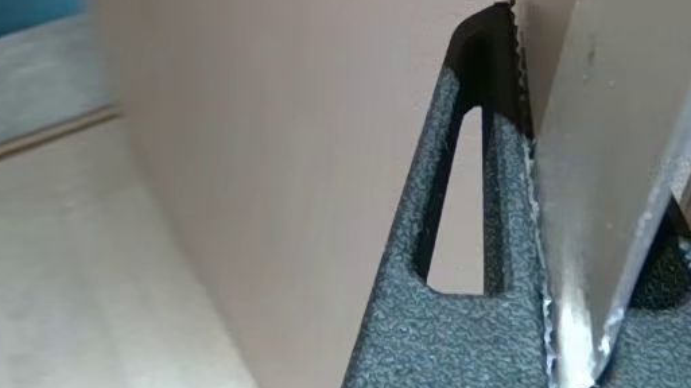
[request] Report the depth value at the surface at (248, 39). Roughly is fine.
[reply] 47 cm.
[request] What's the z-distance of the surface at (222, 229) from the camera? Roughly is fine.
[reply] Somewhere near 83 cm.
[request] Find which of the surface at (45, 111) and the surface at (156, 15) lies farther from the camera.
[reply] The surface at (45, 111) is the more distant one.
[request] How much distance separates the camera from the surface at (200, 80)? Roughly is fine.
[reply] Its depth is about 63 cm.
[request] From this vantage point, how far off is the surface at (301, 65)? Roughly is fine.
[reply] It's 40 cm away.
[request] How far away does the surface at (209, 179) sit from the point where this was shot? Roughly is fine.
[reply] About 77 cm.
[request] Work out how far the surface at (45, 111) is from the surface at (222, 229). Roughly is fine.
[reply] About 67 cm apart.
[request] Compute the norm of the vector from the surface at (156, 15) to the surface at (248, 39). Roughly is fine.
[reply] approx 23 cm
